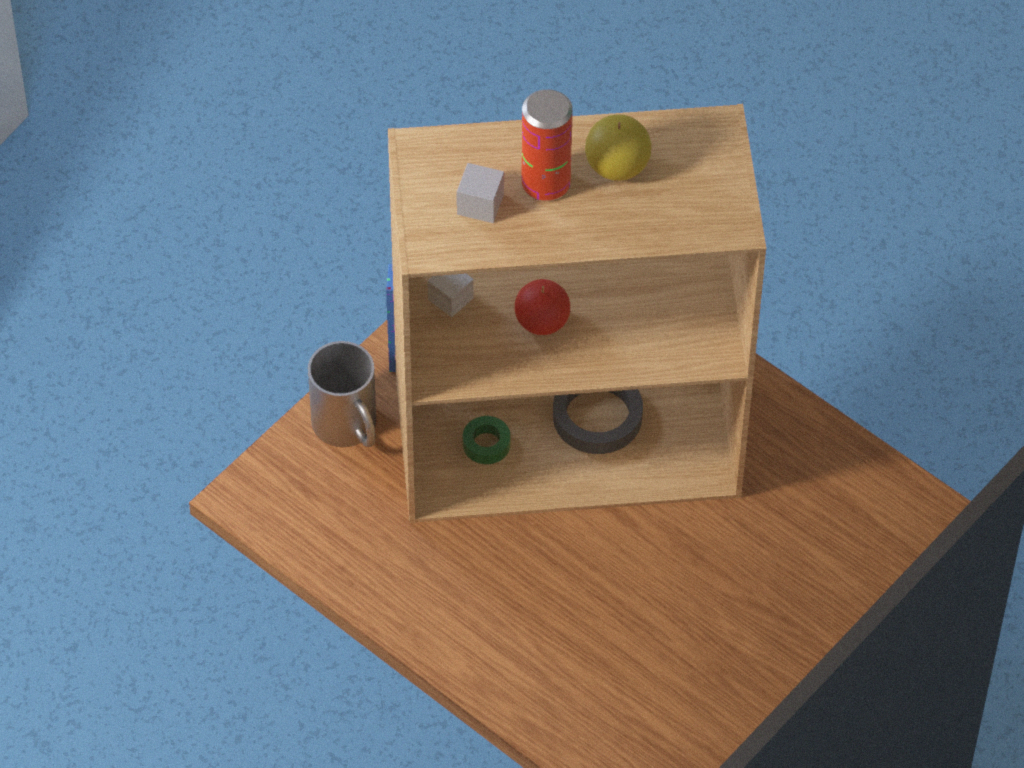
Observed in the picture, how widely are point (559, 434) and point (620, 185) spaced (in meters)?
0.487

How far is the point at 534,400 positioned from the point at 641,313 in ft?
0.901

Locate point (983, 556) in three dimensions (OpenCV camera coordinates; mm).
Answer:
(543, 199, 4443)

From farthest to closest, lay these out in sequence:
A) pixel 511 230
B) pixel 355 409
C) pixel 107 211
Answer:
1. pixel 107 211
2. pixel 355 409
3. pixel 511 230

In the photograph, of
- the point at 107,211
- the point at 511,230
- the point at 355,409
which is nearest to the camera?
the point at 511,230

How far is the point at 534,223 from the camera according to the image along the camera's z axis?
4139 mm

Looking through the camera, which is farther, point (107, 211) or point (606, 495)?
point (107, 211)

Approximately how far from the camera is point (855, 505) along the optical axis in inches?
178.13

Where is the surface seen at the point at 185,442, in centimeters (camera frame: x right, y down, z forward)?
(-46.8, 8.4, 552.3)

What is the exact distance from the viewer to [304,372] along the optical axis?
5.592 metres

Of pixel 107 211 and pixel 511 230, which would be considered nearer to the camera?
pixel 511 230

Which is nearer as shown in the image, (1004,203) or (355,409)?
(355,409)

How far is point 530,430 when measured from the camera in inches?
180.06

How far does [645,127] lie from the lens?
4214mm

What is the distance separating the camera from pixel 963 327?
5.644m

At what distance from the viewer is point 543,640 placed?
4.418 meters

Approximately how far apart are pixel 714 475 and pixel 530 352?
1.074 feet

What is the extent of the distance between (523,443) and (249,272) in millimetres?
1222

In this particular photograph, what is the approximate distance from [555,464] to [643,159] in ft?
1.763

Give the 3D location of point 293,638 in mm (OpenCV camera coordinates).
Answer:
(-303, 352, 5340)

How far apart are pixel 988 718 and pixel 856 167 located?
3.145 ft

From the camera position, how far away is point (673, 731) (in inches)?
171.35

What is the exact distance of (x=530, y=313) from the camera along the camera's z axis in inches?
169.79
